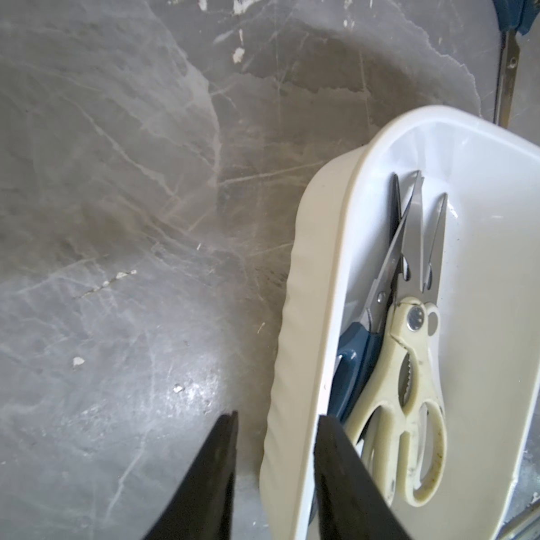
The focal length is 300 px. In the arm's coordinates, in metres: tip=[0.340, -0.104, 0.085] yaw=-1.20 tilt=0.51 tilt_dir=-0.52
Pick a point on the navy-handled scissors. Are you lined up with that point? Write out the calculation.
Navy-handled scissors: pixel (511, 25)
Going straight down, the gripper lands at: (216, 338)
Offset right in the image ≈ 0.216 m
Offset up in the image ≈ 0.185 m
Image right, in the arm's axes = (cos(yaw), sin(yaw)) = (cos(-1.20), sin(-1.20)) = (0.362, -0.932)
Image up, in the arm's axes = (-sin(yaw), cos(yaw)) = (0.932, 0.362)
Move = offset right · image right + offset up · image up = 0.216 · (0.362, -0.932) + 0.185 · (0.932, 0.362) = (0.251, -0.134) m
Goal = tip + move = (0.340, -0.104) + (0.251, -0.134) = (0.591, -0.238) m
Distance to move = √(0.251² + (-0.134)²) = 0.285 m
Lined up (within 0.02 m)? 0.285 ≥ 0.02, so no
